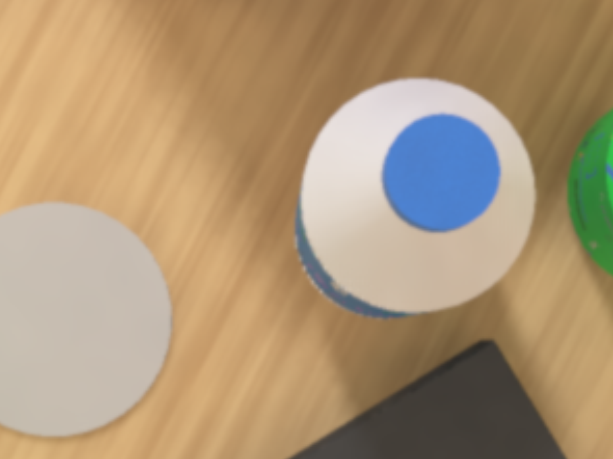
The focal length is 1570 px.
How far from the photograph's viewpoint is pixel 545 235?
61.8 cm

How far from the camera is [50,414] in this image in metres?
0.604

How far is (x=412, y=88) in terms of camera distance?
1.523ft

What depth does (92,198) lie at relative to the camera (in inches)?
24.20

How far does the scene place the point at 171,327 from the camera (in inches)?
23.92

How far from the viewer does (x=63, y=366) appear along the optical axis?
1.987ft
